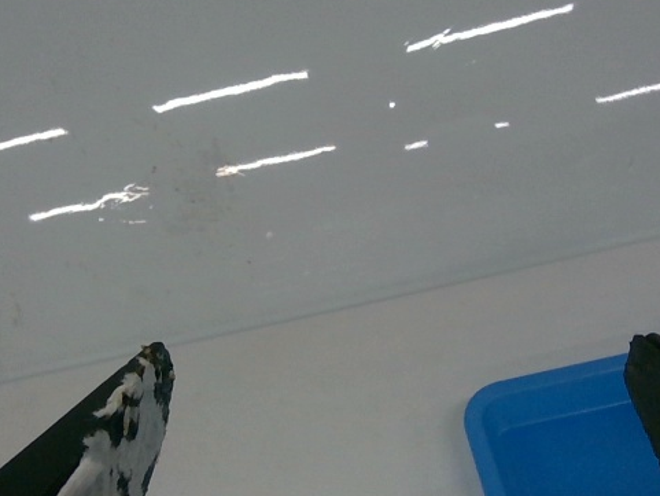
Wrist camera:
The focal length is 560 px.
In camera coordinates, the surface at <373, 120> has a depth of 57 centimeters.
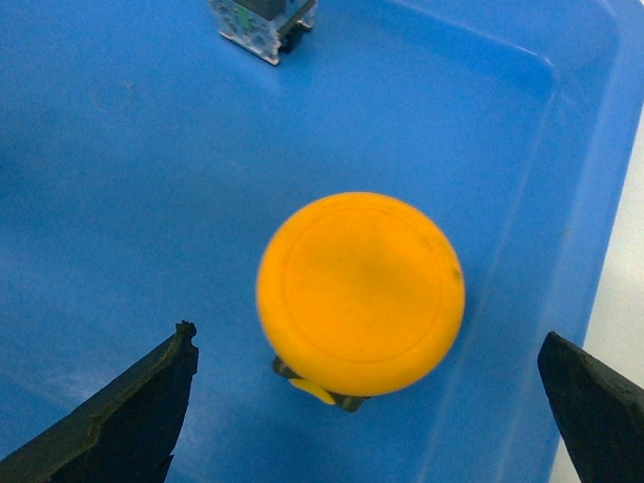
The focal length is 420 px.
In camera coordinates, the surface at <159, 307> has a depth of 15 centimeters.
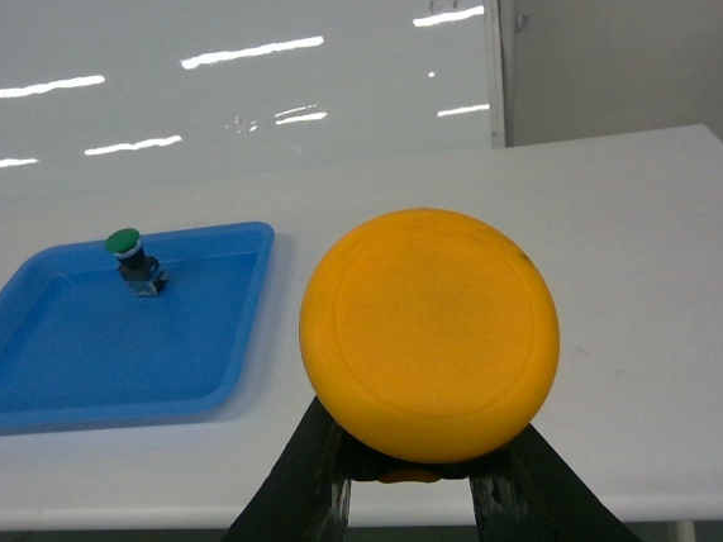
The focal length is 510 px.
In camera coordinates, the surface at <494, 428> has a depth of 7 centimeters.
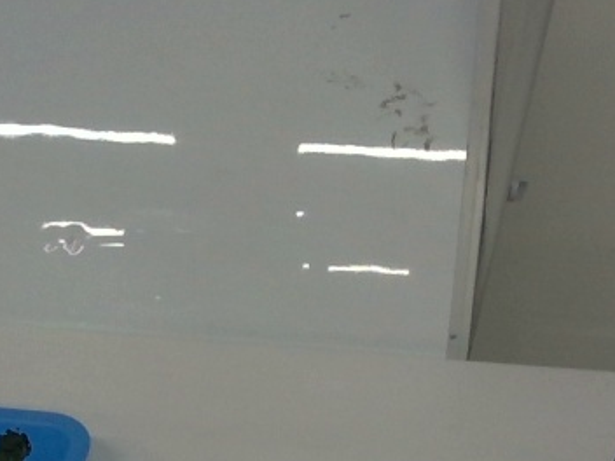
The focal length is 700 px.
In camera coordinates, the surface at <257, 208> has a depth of 65 centimeters.
